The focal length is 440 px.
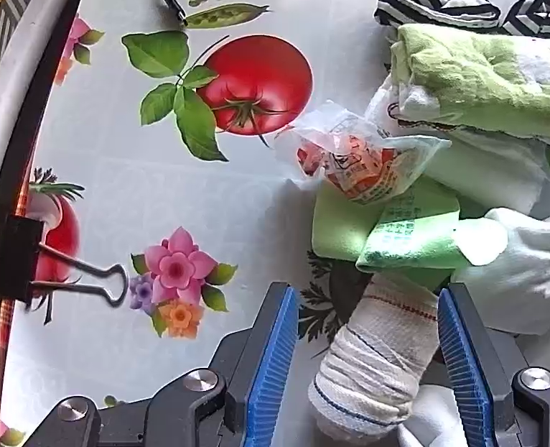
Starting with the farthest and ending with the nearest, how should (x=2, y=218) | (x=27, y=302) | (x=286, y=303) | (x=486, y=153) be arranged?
1. (x=2, y=218)
2. (x=27, y=302)
3. (x=486, y=153)
4. (x=286, y=303)

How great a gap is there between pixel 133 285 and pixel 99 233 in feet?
0.121

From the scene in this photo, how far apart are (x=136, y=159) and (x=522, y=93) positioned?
8.31 inches

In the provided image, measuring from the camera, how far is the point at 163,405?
79 mm

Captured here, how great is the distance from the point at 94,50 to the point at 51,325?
17.4 centimetres

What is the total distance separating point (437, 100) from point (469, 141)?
42 millimetres

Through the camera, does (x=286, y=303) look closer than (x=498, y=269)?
Yes

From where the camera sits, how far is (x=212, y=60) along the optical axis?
25.9 centimetres

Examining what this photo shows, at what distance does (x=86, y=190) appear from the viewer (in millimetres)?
249

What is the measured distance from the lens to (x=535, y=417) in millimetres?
66

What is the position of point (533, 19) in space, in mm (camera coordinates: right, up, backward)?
(148, 120, -206)

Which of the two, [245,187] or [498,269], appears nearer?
[498,269]

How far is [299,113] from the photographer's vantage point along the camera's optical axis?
24.7cm

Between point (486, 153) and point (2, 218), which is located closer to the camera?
point (486, 153)

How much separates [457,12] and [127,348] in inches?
10.52

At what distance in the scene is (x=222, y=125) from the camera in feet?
0.819

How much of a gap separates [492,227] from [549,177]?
0.094 metres

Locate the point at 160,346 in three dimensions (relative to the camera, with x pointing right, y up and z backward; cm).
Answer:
(-6.3, -6.6, -22.8)

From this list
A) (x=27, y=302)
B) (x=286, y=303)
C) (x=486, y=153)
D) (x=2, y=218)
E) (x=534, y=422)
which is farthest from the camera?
(x=2, y=218)

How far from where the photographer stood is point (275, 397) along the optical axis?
0.311 ft

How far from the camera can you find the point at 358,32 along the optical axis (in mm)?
256

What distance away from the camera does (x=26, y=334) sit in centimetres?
23.4

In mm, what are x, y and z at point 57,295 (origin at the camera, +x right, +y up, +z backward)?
(-130, -44, -238)
